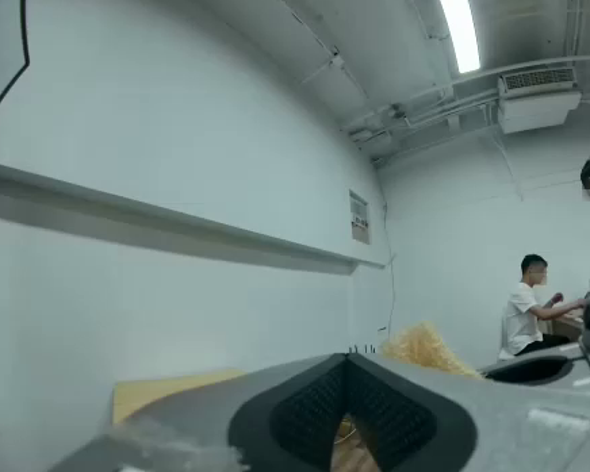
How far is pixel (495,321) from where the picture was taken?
1.37 meters
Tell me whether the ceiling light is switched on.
Yes, the ceiling light is on.
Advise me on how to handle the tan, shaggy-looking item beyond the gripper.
Grip it gently, as its frayed-looking texture might snag or come apart.
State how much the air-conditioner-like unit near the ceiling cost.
Can't tell from the photo.
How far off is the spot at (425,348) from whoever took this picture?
0.11 meters
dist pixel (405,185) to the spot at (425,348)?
2.75 meters
